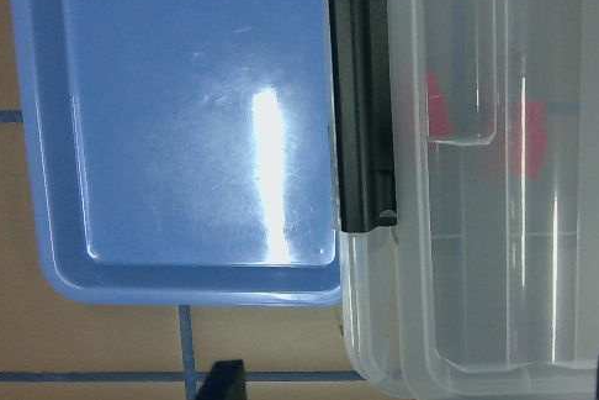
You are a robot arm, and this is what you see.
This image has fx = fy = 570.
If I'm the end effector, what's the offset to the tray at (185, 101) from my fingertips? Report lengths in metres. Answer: 0.165 left / 0.073 up / 0.307 forward
